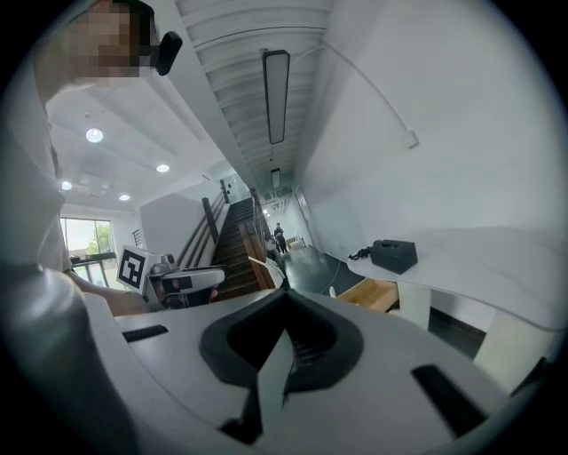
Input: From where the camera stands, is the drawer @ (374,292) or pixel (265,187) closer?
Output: drawer @ (374,292)
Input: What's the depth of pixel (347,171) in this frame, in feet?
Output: 4.6
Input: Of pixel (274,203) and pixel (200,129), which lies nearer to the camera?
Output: pixel (200,129)
